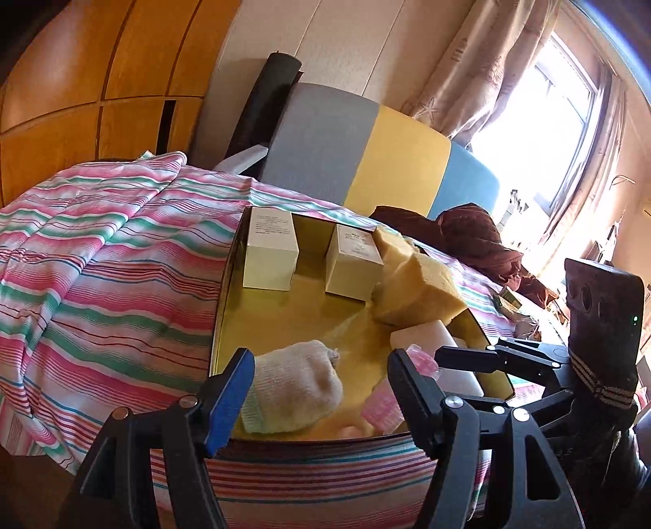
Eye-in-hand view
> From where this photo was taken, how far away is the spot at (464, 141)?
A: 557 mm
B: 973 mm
B
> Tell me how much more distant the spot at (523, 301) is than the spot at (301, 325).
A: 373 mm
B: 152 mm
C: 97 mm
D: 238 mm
A
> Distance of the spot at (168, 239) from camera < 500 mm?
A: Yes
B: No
A
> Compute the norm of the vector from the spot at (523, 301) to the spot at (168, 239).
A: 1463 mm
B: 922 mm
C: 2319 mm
B
